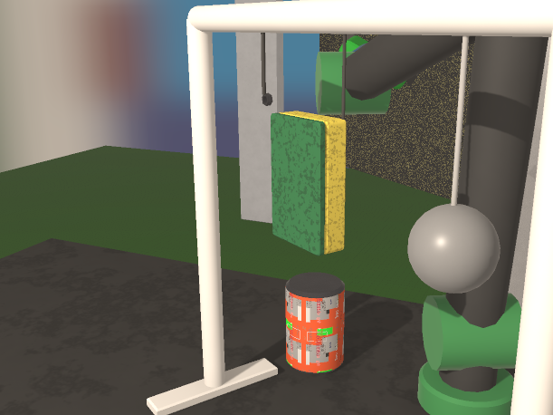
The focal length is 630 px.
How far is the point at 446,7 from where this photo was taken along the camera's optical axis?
356mm

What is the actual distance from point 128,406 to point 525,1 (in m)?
0.603

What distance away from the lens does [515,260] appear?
7.545 feet

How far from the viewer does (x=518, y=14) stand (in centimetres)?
31.9

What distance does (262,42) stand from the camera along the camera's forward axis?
1.771ft

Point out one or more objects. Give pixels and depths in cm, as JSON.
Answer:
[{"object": "ball", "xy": [453, 248], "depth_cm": 37.1}, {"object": "sponge", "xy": [309, 180], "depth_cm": 47.6}, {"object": "can", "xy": [315, 323], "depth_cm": 75.8}]

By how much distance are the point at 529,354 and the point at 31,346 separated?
70.7cm

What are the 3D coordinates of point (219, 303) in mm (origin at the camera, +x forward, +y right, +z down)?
(711, -64, 108)

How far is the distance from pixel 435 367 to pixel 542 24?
45.6 cm

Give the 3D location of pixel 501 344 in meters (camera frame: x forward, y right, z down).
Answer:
(0.654, 0.235, 0.143)

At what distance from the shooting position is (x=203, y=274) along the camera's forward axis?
698 mm

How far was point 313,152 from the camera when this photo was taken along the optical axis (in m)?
0.465

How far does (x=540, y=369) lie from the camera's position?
13.57 inches

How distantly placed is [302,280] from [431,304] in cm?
16.9

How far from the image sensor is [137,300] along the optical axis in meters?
1.000
